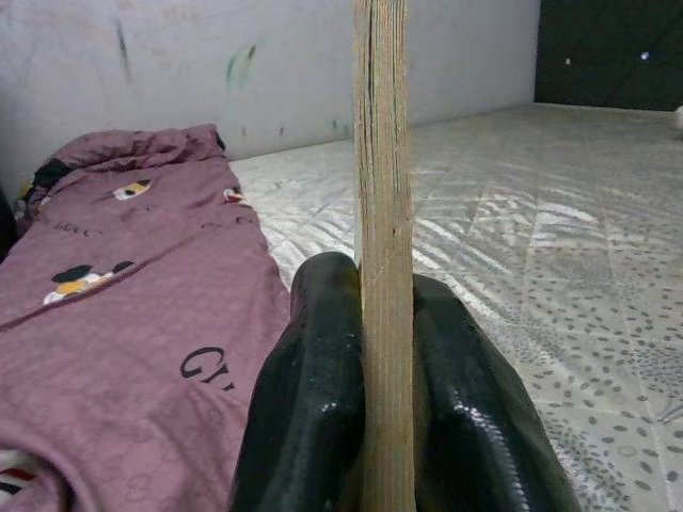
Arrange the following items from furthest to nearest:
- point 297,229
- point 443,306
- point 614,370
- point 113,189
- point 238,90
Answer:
point 238,90, point 113,189, point 297,229, point 614,370, point 443,306

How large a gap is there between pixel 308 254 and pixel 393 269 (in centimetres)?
60.9

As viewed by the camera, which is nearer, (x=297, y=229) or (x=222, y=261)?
(x=222, y=261)

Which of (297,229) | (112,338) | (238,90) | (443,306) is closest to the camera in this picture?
(443,306)

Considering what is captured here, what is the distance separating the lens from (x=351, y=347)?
2.40 inches

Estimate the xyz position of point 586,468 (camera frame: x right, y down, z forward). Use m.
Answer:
(0.168, 0.148, 0.296)

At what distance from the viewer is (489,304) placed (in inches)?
19.36

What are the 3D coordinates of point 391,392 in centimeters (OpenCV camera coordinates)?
(0.7, 2.1, 6.5)

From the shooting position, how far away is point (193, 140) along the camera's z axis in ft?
4.09

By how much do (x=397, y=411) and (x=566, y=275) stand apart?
20.97 inches

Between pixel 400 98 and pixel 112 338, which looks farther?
pixel 112 338

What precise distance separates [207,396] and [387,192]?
1.002 ft

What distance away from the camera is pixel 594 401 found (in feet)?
1.14

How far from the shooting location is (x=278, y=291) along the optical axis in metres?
0.54

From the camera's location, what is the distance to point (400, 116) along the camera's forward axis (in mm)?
73

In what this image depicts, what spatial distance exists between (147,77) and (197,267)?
0.90 meters

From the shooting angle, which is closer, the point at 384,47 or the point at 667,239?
the point at 384,47

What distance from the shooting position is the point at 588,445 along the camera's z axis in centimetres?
31.3

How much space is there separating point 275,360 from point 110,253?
2.494 feet

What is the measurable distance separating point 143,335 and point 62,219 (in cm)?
56.6

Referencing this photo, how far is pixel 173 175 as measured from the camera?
1117 mm

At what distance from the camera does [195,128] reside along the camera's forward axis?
1265 mm

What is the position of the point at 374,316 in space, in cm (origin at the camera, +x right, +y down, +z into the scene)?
(0.5, 1.0, 6.8)
